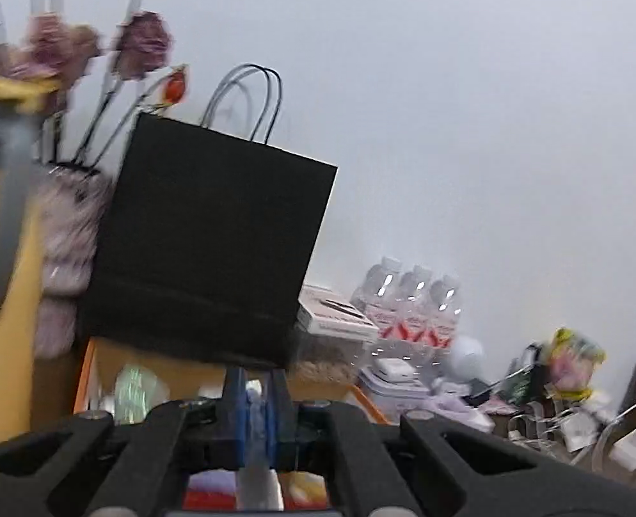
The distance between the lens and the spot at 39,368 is 48.6 cm.
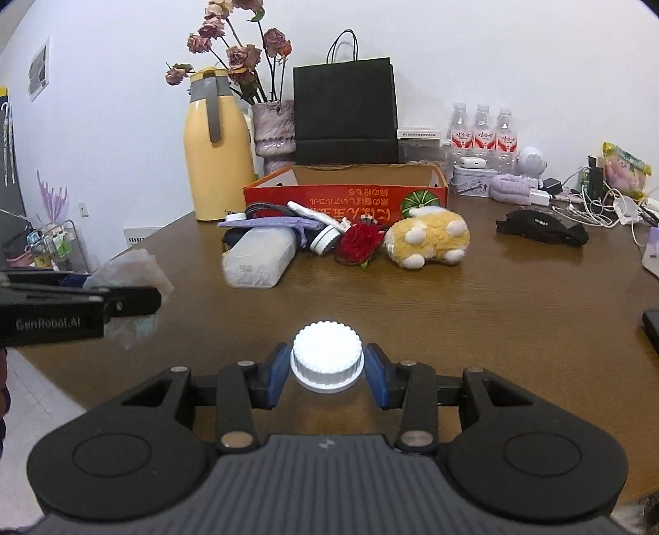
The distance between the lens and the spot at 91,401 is 18.4 cm.
